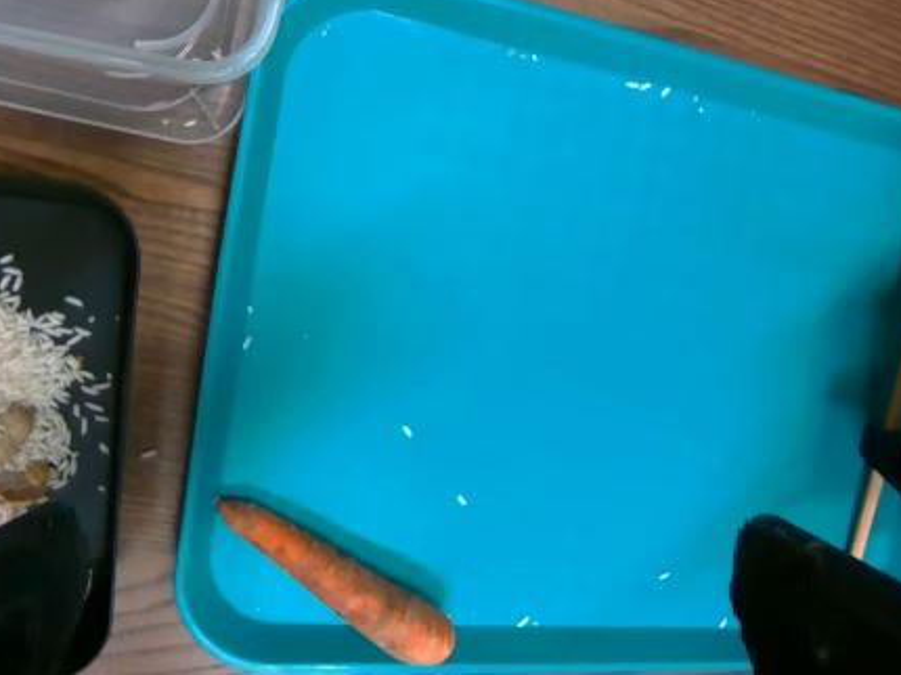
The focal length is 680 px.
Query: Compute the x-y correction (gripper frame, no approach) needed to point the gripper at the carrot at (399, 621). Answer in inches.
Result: Go 0.2 in left and 7.3 in down.
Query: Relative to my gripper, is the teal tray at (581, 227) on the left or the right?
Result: Right, judging by the image.
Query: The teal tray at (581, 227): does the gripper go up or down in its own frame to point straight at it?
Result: Shift down.
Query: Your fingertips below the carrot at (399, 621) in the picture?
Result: No.
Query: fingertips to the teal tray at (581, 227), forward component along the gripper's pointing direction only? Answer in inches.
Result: Roughly 9.1 in.
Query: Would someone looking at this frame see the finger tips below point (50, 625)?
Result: No.
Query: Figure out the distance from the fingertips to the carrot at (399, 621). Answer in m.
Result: About 0.229 m from the carrot at (399, 621).
